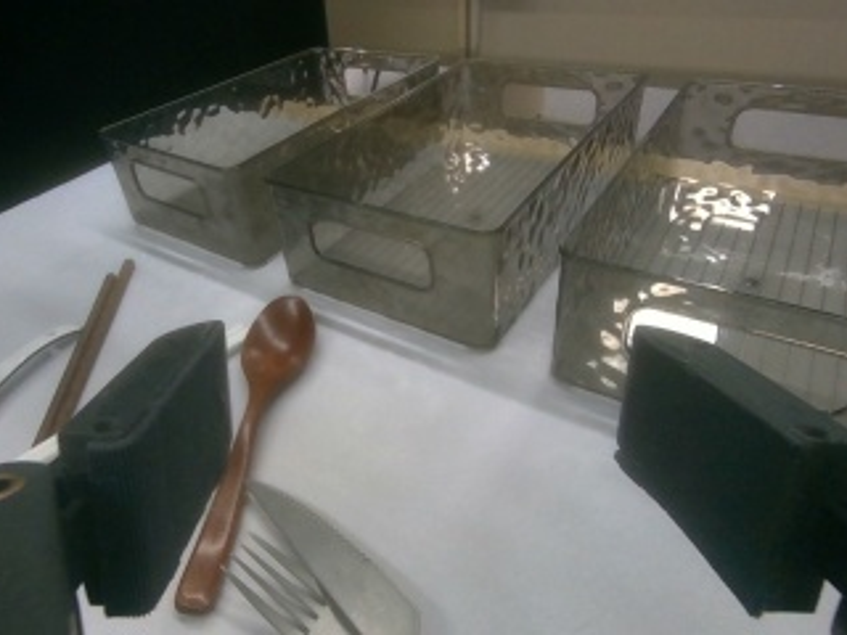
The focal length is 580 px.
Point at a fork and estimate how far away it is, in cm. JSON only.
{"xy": [297, 612], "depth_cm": 21.6}
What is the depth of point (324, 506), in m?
0.253
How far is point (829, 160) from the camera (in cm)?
38.8
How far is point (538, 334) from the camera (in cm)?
32.5
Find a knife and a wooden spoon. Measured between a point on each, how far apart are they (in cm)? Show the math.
Knife: at (371, 601), depth ≈ 20.9 cm
Wooden spoon: at (276, 347), depth ≈ 31.5 cm
Offset in the image plane ≈ 10.2 cm
Depth offset = 31.5 − 20.9 = 10.6 cm
Distance = √(offset in the image plane² + depth offset²) = √(10.2² + 10.6²) = 14.7 cm
